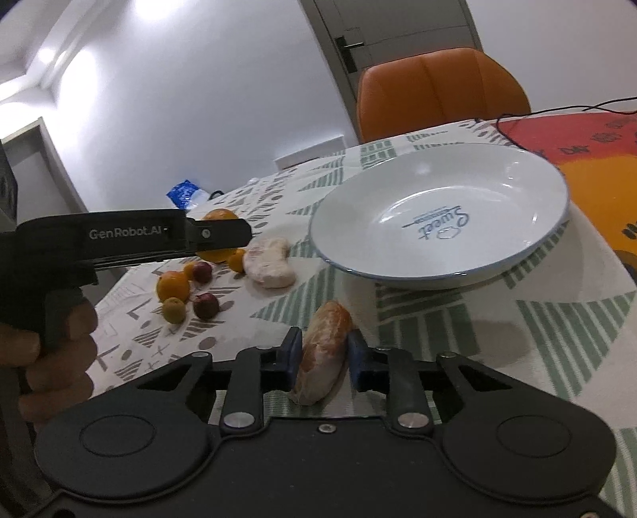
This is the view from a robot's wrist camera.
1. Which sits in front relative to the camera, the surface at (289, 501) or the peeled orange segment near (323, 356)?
surface at (289, 501)
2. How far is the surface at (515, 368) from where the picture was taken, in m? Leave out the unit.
0.12
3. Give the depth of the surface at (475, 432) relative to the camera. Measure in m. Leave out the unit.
0.05
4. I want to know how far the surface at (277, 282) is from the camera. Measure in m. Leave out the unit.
0.25
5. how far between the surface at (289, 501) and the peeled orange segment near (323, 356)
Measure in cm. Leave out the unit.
9
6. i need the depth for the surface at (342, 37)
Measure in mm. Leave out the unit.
1296
